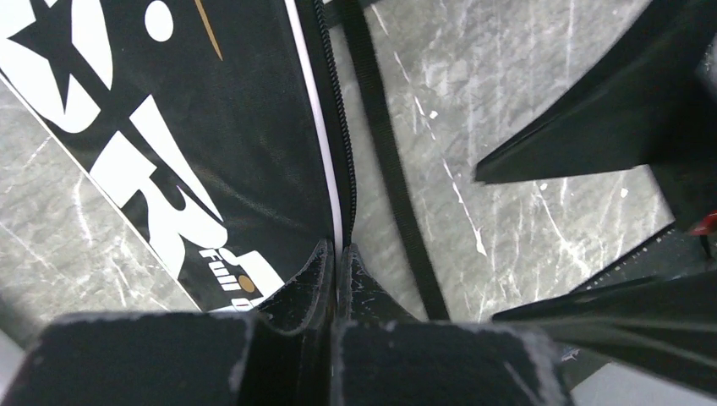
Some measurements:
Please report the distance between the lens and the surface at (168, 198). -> Approx. 244 millimetres.
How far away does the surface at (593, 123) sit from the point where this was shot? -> Approx. 150 millimetres.
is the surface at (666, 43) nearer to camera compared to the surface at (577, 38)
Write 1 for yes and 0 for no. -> 1
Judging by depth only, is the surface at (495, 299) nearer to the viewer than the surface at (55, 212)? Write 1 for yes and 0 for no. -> 0
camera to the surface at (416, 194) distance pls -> Approx. 330 millimetres.
